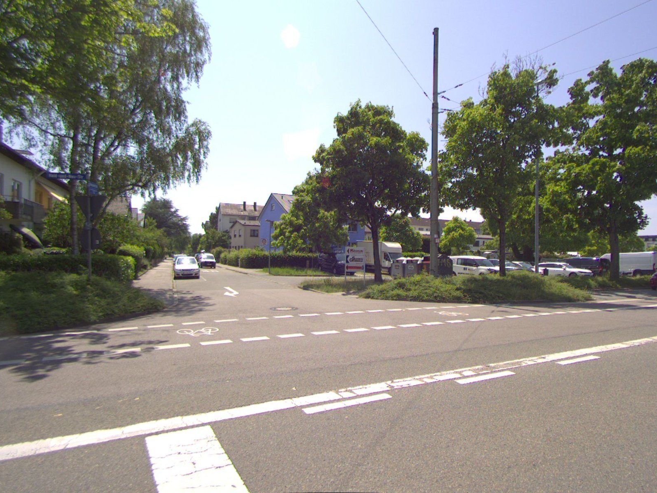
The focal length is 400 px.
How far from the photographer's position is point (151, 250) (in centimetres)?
4741

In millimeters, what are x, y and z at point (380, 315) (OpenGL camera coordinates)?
(1264, -1609, -9734)

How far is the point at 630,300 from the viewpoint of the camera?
14.9m

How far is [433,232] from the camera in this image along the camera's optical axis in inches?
657

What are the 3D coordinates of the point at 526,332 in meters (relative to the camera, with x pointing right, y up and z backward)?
(3.81, -1.60, -7.71)

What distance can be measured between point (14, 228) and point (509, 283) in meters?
26.7

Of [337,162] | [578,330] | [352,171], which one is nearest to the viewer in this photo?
[578,330]

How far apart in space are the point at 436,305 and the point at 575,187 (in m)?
18.6

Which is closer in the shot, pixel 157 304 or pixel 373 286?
pixel 157 304

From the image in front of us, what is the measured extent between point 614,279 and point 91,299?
25791mm

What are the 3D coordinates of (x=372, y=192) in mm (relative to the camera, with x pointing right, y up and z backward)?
(2609, 3114, -24077)

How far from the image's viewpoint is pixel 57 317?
856cm

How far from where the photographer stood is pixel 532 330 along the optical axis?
7.85 metres

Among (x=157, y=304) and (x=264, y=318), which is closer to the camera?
(x=264, y=318)

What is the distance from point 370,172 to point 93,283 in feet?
53.1

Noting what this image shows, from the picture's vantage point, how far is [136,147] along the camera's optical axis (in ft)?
52.4

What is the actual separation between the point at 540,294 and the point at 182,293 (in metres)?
13.8

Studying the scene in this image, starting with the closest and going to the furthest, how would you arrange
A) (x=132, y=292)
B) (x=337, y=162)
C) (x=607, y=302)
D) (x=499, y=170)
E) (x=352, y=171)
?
(x=132, y=292) → (x=607, y=302) → (x=499, y=170) → (x=352, y=171) → (x=337, y=162)

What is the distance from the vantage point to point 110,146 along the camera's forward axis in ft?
58.7

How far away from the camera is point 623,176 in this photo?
20771 mm

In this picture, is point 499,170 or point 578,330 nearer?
point 578,330

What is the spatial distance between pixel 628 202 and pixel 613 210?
16.3 feet

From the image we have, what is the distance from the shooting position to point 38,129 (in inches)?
640
